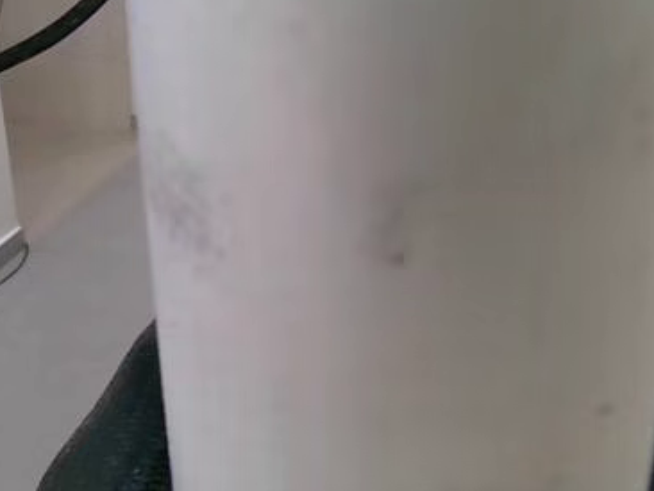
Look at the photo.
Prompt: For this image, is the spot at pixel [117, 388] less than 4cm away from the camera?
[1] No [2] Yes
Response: [1] No

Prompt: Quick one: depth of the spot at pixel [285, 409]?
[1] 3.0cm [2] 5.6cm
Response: [2] 5.6cm

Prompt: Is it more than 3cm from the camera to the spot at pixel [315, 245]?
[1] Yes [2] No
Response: [1] Yes

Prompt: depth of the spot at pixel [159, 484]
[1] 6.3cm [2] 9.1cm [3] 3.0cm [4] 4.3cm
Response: [1] 6.3cm

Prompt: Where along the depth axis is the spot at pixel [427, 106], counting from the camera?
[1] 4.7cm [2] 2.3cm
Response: [1] 4.7cm

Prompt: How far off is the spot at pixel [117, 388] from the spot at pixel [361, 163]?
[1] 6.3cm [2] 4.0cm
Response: [2] 4.0cm

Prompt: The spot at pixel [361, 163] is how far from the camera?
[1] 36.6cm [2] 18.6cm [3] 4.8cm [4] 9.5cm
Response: [3] 4.8cm

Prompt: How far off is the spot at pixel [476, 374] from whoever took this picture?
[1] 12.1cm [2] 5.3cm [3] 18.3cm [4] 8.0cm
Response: [2] 5.3cm

